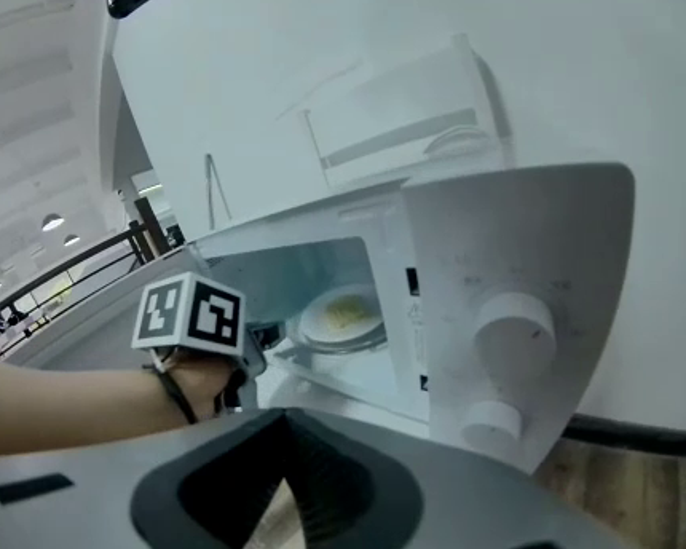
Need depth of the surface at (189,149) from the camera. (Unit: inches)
Somewhere near 31.6 inches.

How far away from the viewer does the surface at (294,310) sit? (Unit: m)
Around 0.460 meters.

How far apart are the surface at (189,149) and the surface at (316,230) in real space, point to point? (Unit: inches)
It's about 39.1 inches.

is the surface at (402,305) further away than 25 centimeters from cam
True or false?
false

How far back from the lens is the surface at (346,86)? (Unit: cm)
That's 39.5 centimeters.

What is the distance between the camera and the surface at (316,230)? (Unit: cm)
Looks like 17.7 centimeters.

